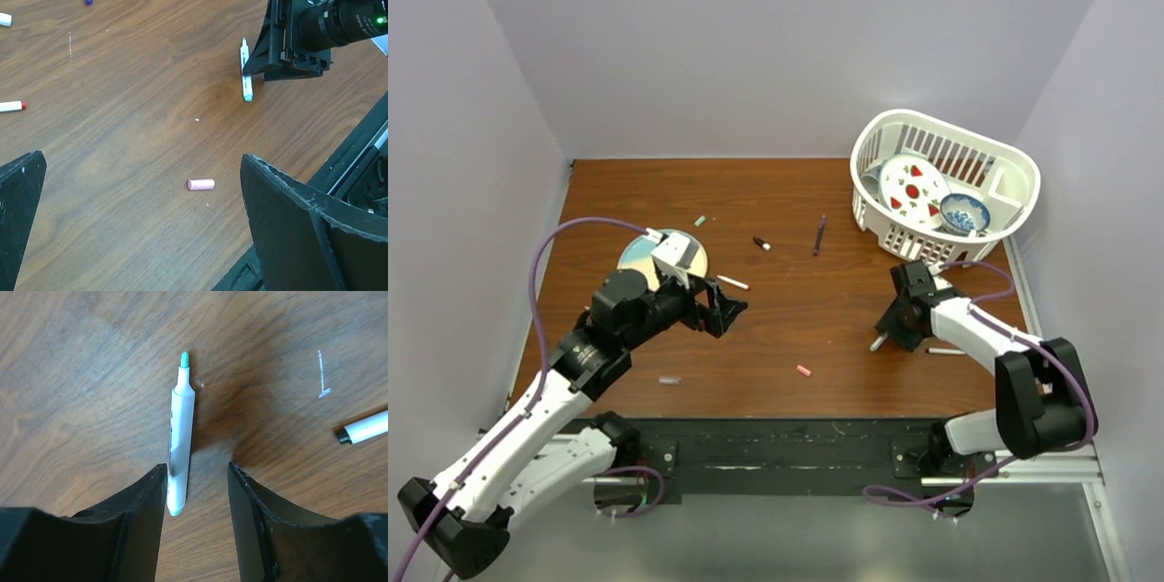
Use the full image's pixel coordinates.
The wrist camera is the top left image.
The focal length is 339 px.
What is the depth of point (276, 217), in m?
0.103
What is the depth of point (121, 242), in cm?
36.0
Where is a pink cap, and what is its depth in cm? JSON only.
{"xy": [201, 184], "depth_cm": 40.7}
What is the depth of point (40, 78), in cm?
40.8
